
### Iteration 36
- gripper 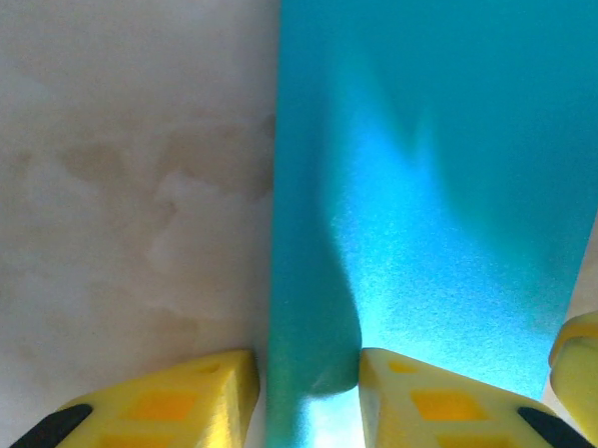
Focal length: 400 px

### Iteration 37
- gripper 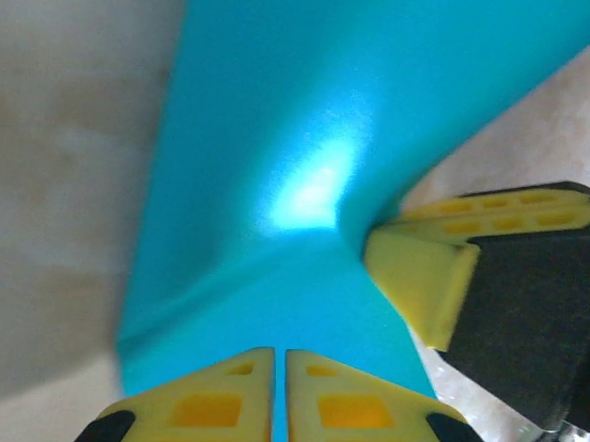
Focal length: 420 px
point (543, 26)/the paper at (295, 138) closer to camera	The paper at (295, 138)
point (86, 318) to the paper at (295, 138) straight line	2.5 in
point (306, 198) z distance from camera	4.6 in
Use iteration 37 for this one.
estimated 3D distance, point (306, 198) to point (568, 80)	6.2 in
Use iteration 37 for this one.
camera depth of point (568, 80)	7.7 in
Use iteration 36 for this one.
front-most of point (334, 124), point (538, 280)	Point (334, 124)
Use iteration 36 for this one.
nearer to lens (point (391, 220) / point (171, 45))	Point (171, 45)
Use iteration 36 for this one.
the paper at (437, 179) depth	3.4 in
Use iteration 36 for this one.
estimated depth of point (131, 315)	3.1 in
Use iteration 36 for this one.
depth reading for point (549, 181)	3.8 in
